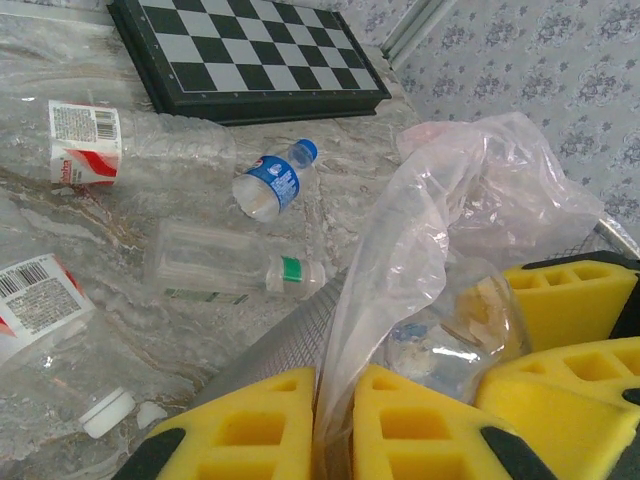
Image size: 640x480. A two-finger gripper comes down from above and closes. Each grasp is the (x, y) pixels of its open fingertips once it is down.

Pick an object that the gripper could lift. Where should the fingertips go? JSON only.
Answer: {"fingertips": [[72, 389], [131, 431]]}

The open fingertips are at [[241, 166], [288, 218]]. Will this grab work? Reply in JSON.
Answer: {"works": true}

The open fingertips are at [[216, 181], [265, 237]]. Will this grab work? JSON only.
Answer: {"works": false, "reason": "misses"}

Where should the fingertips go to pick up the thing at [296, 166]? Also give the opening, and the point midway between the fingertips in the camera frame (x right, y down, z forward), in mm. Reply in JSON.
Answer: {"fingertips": [[256, 154], [301, 207]], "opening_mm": 76, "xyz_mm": [-50, -66, 433]}

